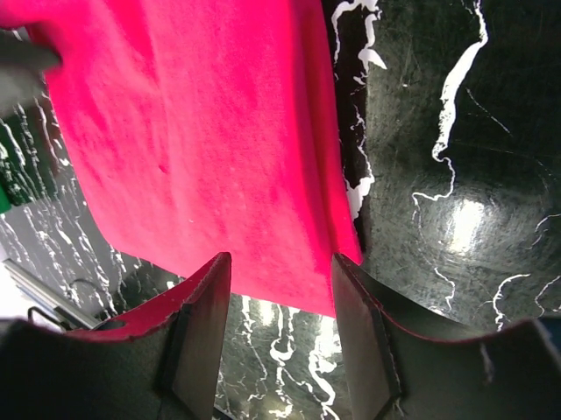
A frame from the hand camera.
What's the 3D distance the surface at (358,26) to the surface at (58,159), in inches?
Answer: 13.7 inches
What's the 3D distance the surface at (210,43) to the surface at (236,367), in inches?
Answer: 12.5 inches
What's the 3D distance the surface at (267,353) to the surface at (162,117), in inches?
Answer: 8.8 inches
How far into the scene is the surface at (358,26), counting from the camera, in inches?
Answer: 5.7 inches
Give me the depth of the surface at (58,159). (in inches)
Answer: 14.3 inches
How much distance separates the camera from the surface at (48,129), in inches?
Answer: 13.5 inches
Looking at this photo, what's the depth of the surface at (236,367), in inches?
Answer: 14.3 inches
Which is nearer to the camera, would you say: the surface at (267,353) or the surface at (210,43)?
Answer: the surface at (210,43)
